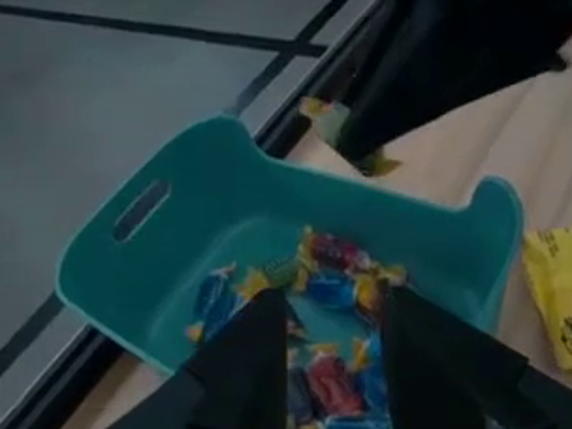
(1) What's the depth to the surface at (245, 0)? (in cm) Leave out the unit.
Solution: 246
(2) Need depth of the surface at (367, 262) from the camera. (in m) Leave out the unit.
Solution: 0.34
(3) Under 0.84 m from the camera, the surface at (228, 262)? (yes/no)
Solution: Yes
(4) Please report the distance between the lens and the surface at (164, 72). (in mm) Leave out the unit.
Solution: 2255
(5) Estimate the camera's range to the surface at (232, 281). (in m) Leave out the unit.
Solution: 0.36
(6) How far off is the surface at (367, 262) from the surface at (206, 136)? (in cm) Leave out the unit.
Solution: 12
